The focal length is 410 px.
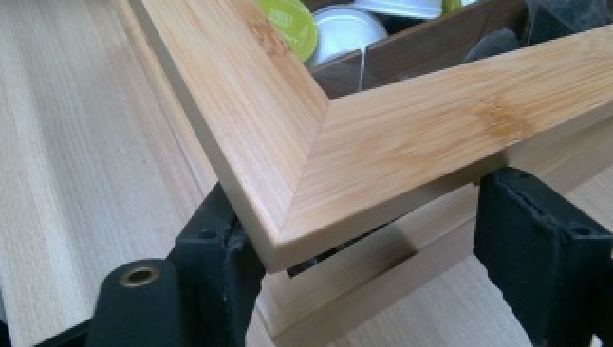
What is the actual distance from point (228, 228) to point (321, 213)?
0.017 metres

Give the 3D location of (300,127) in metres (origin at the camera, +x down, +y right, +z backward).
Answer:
(-0.009, -0.001, -0.079)

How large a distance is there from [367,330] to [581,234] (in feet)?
0.425

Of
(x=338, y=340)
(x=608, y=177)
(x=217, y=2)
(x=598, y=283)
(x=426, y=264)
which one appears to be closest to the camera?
(x=598, y=283)

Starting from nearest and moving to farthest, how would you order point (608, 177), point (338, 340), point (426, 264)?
point (426, 264), point (338, 340), point (608, 177)

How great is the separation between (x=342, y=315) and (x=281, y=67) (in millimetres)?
88

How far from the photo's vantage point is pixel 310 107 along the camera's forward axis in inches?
3.21

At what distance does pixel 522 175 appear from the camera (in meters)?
0.086

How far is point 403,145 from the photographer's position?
3.10 inches

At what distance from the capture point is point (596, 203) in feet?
0.675

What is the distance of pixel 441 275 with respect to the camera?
190 millimetres

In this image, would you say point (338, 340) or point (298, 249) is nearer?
point (298, 249)

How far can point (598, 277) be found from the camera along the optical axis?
66mm

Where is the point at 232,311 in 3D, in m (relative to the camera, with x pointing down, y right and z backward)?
(0.024, -0.013, -0.072)

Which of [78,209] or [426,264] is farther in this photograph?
[78,209]

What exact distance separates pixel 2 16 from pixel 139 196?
18.5 cm

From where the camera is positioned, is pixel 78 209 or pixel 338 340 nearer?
pixel 338 340

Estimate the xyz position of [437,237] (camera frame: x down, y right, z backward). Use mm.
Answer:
(18, 36, -111)

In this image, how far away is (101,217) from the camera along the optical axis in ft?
0.702

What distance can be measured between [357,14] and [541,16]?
0.276 ft

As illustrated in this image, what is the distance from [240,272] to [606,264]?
2.46 inches

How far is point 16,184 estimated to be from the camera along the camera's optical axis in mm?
225

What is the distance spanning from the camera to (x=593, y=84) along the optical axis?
0.096 meters
